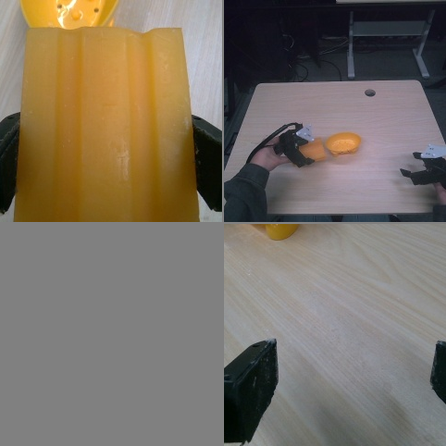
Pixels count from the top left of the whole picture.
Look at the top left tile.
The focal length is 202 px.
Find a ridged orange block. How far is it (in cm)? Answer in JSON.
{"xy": [105, 129], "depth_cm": 7.6}
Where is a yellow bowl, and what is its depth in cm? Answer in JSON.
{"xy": [69, 13], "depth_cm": 18.2}
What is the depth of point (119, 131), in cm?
7.6
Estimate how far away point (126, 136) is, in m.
0.076
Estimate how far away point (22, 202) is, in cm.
7.5
